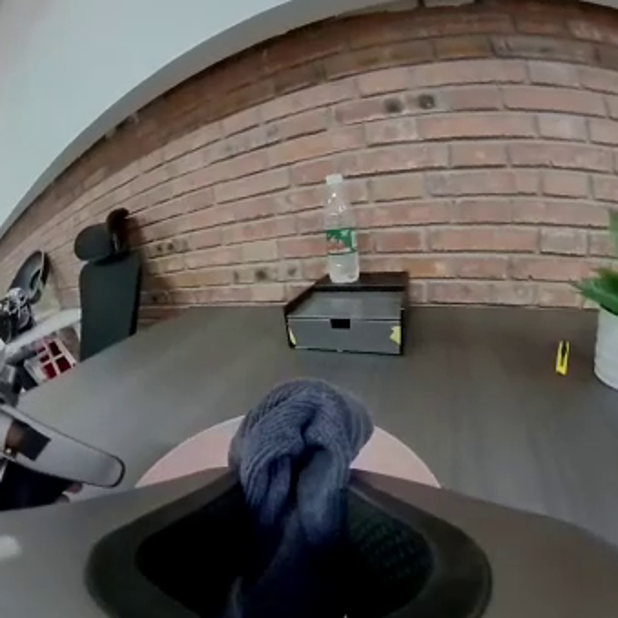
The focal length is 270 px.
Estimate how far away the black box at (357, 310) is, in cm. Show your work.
Actual span ≈ 20.5 cm
Opposite edges: (285, 307), (403, 313)
Span in the image = √((403 - 285)² + (313 - 307)²) = 118 px
Depth = focal length · actual span / span in the image = 270 · 20.5 / 118 = 46.9 cm
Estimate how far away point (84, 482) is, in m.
0.156
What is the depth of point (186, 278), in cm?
88.2
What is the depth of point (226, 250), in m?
0.773
